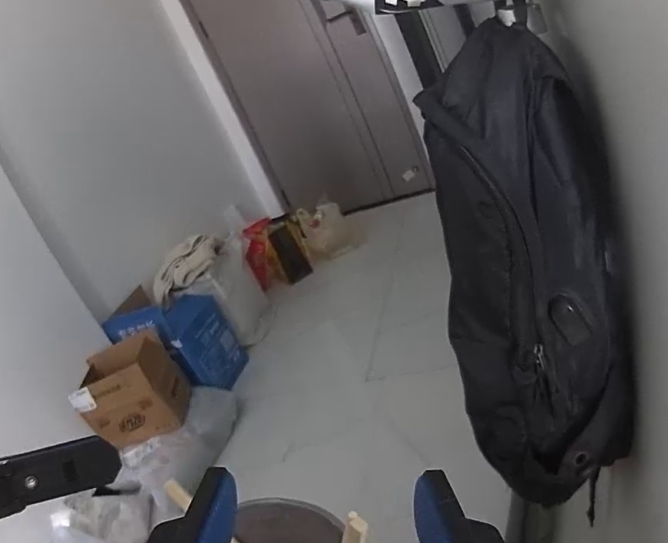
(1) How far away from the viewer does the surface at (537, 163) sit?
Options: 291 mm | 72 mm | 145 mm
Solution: 291 mm
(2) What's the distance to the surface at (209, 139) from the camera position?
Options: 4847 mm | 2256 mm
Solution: 2256 mm
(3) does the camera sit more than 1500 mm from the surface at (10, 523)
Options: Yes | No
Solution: No
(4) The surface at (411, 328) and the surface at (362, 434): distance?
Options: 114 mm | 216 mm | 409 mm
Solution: 409 mm
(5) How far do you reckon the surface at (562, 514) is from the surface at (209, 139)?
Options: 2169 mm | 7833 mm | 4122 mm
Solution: 2169 mm
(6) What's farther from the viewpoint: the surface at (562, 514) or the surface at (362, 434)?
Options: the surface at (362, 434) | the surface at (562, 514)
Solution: the surface at (362, 434)
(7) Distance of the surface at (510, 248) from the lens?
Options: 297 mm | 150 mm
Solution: 297 mm
